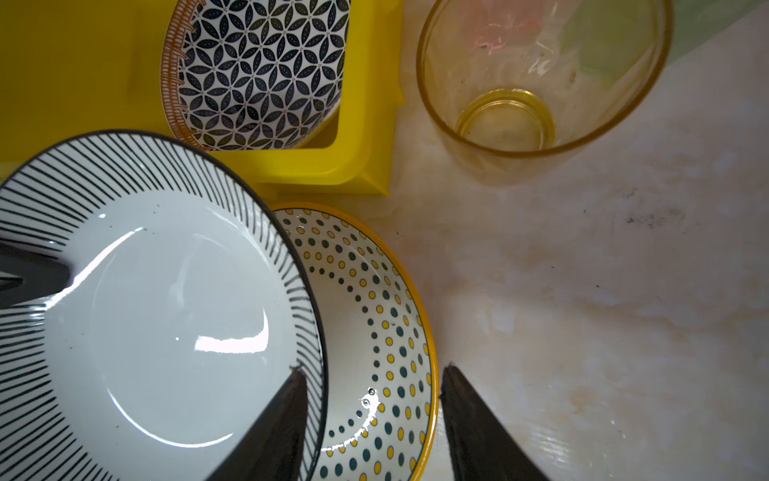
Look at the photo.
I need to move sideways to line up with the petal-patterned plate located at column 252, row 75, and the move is 109 millimetres left.
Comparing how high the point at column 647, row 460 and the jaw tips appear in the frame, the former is lower.
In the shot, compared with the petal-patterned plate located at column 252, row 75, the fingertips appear lower.
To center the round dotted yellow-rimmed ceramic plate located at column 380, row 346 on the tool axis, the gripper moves 7 millimetres right and 72 millimetres down.
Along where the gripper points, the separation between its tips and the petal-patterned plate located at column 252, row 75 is 224 millimetres.
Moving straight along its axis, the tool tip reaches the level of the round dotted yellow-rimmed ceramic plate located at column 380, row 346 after 77 millimetres.
